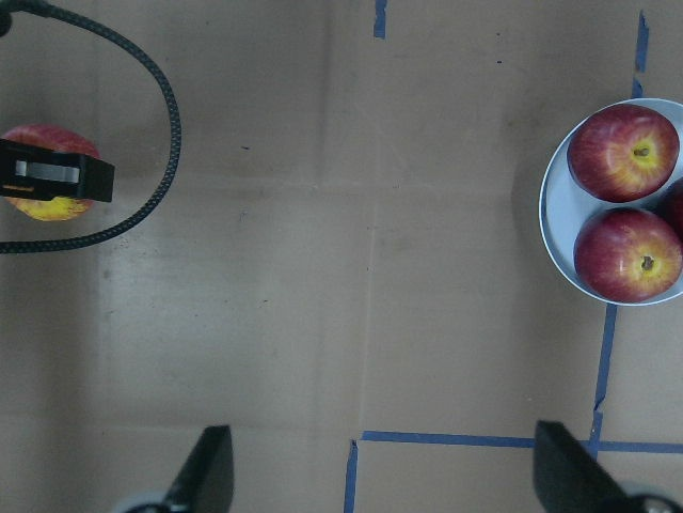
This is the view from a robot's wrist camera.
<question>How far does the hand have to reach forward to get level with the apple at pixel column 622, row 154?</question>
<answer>23.6 centimeters</answer>
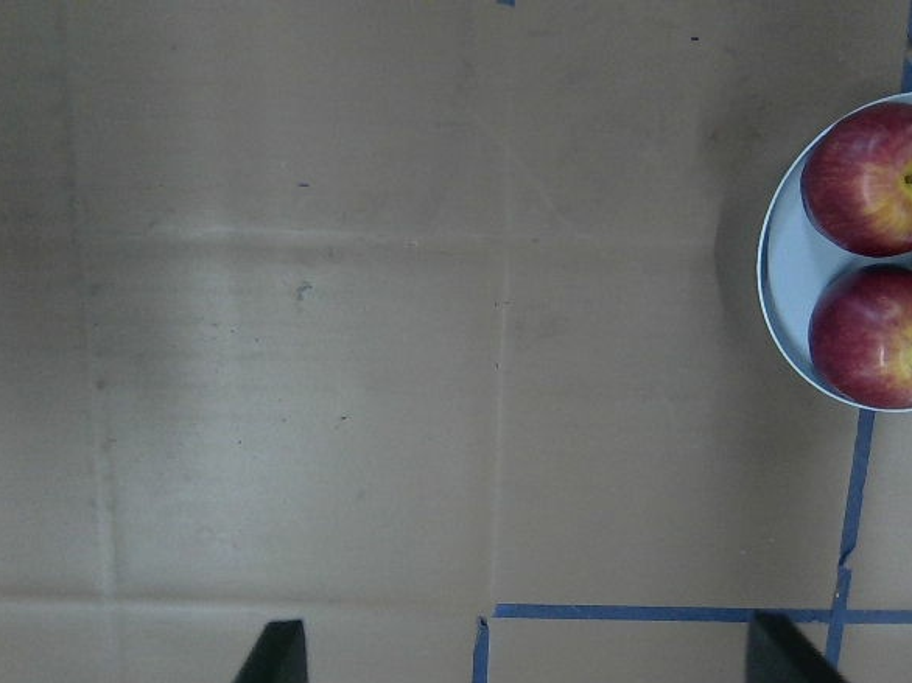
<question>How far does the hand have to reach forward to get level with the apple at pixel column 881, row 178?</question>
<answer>21.4 centimeters</answer>
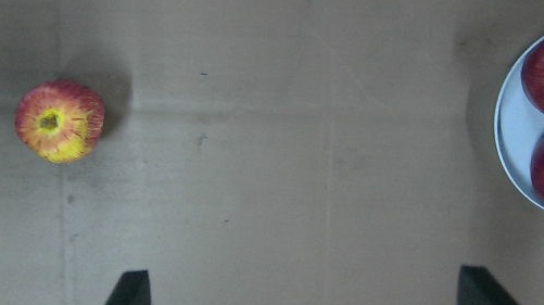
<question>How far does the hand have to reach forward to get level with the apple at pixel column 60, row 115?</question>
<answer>25.1 centimeters</answer>
